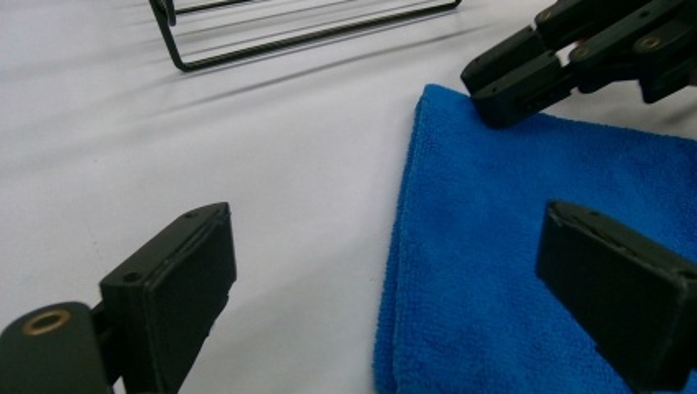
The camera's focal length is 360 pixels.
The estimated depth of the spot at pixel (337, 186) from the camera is 16.6 centimetres.
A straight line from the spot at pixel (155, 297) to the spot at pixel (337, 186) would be 11.1 centimetres long.
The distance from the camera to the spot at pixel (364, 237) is 15.4 centimetres.
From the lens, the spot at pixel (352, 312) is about 13.6 centimetres away.
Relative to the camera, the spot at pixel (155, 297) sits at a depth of 6.0 centimetres.
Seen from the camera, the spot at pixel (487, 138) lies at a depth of 18.0 centimetres.
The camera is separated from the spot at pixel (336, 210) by 15.9 centimetres.
